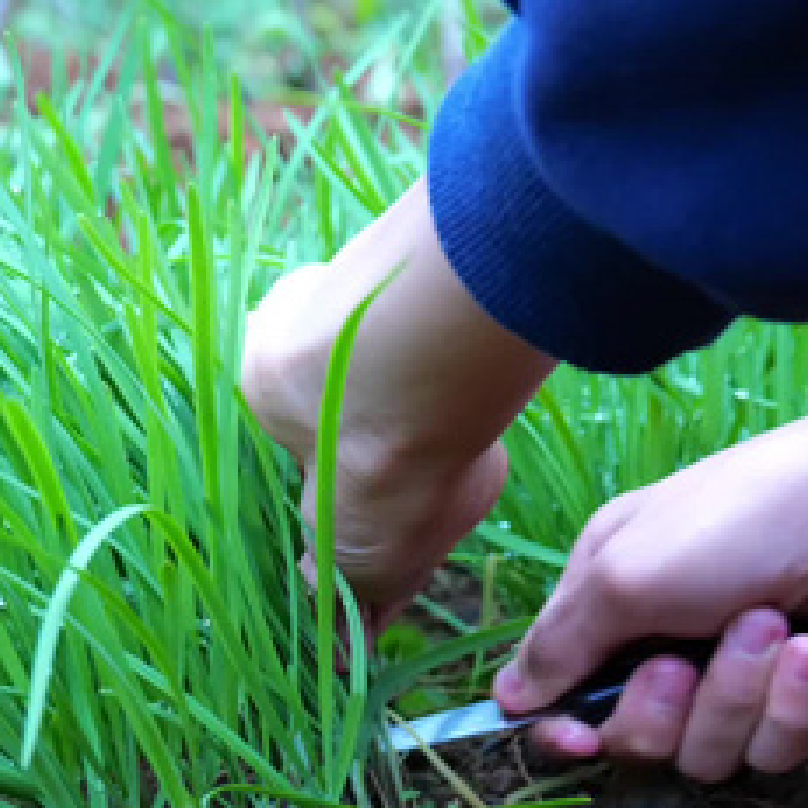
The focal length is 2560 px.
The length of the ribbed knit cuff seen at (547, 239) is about 3.7 inches.
